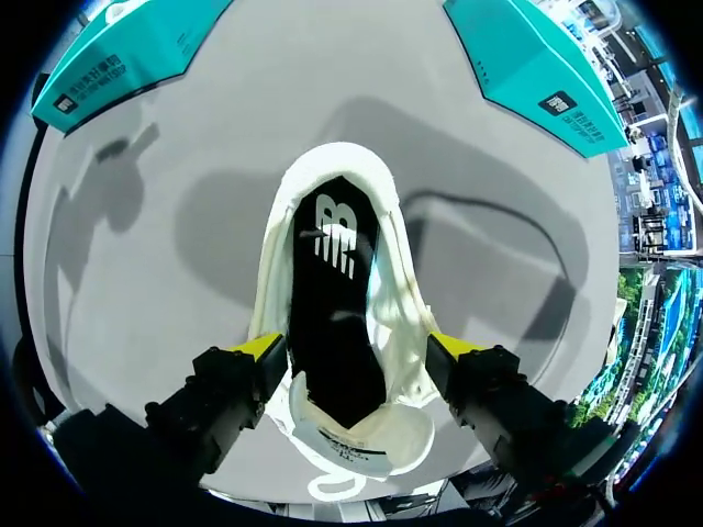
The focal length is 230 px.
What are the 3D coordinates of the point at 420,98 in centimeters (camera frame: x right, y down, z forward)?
(7.4, -18.2, 22.1)

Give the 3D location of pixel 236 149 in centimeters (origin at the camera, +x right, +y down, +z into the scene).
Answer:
(-11.5, -10.0, 18.7)

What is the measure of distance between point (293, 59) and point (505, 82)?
0.878ft

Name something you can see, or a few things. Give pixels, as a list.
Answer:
- black insole (335, 295)
- shoe (328, 438)

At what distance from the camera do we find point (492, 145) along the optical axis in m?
0.239

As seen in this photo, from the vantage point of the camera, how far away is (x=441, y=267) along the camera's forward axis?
221 mm

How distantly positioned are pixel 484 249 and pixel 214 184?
287mm

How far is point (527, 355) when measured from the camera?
24.8cm

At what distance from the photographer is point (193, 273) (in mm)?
179

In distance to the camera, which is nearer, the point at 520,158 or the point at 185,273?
the point at 185,273

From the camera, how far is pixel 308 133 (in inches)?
7.86

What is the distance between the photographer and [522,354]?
0.245 m

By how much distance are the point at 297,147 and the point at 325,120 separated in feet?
0.136

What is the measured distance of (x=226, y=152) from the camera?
0.185 metres

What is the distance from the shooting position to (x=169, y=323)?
172 millimetres

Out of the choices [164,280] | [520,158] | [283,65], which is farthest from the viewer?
[520,158]

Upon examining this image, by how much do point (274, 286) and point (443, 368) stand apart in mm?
88

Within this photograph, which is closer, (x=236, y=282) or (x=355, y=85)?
(x=236, y=282)
